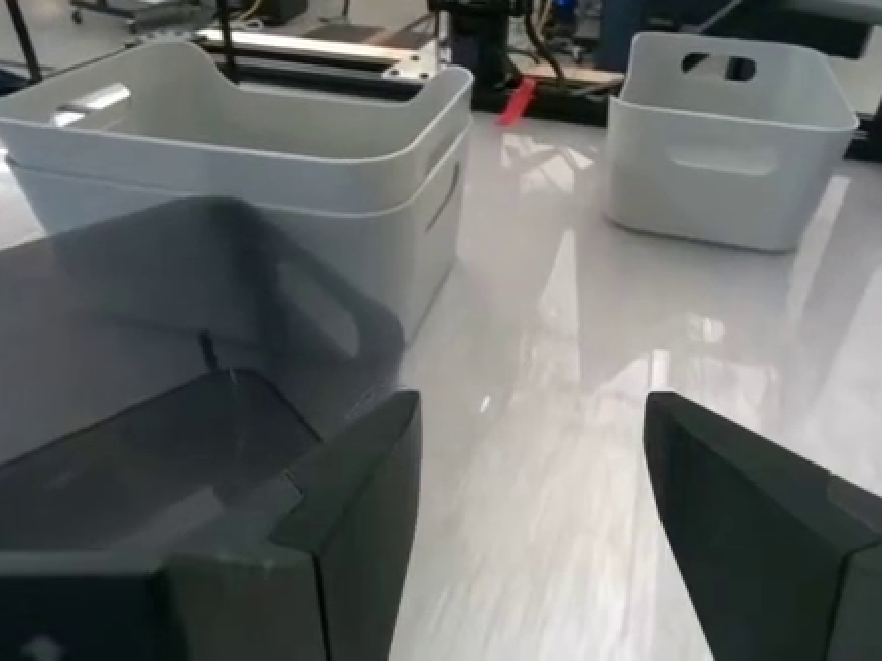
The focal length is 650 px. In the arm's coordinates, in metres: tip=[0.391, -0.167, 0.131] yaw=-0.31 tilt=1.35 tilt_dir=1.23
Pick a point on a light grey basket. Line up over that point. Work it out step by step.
Light grey basket: pixel (727, 146)
Spot straight below the gripper: below the image
Error right in the image ~ 0.132 m
Error up in the image ~ 0.268 m
Image right, in the arm's axes = (cos(yaw), sin(yaw)) = (cos(-0.31), sin(-0.31)) = (0.952, -0.305)
Image up, in the arm's axes = (-sin(yaw), cos(yaw)) = (0.305, 0.952)
Move = error right * image right + error up * image up = 0.132 * (0.952, -0.305) + 0.268 * (0.305, 0.952) = (0.207, 0.215) m
Target = tip + move = (0.391, -0.167) + (0.207, 0.215) = (0.598, 0.048) m
Distance to move = sqrt(0.207**2 + 0.215**2) = 0.298 m
Lined up before the move (within 0.02 m)? 0.298 >= 0.02, so no
